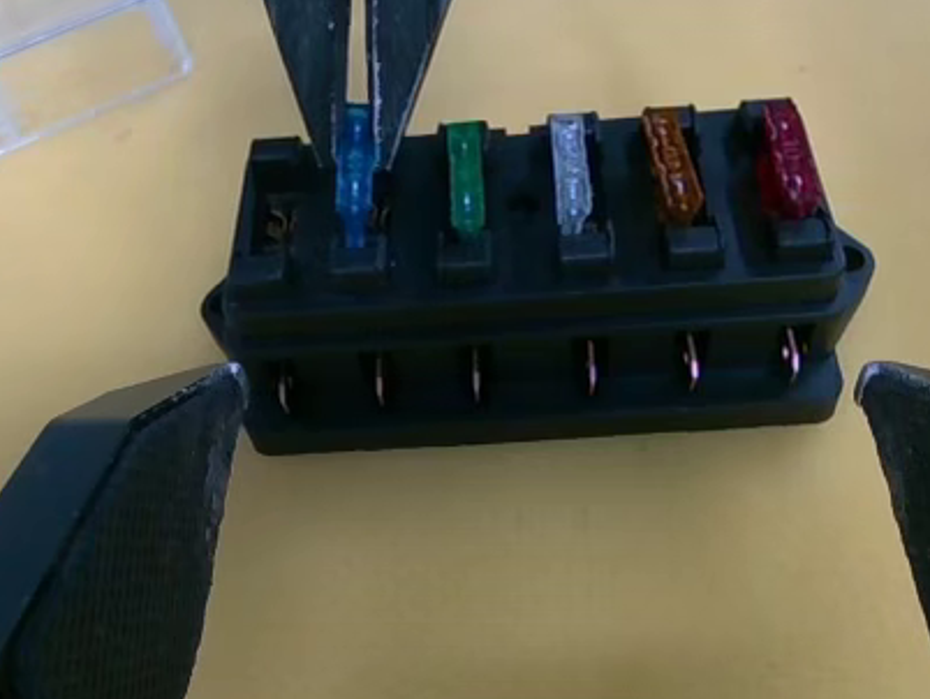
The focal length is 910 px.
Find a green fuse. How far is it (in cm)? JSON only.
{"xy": [468, 135], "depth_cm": 13.8}
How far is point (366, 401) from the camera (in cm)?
14.3
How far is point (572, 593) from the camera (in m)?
0.130
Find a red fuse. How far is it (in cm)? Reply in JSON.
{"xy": [792, 188], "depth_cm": 13.1}
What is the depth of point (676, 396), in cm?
14.1
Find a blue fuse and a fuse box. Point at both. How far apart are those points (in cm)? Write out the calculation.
Blue fuse: at (355, 142), depth ≈ 13.5 cm
Fuse box: at (574, 276), depth ≈ 13.0 cm
Difference in the image plane ≈ 3.8 cm
Depth difference = 13.5 - 13.0 = 0.5 cm
Total distance = sqrt(difference in the image plane^2 + depth difference^2) = sqrt(3.8^2 + 0.5^2) = 3.8 cm
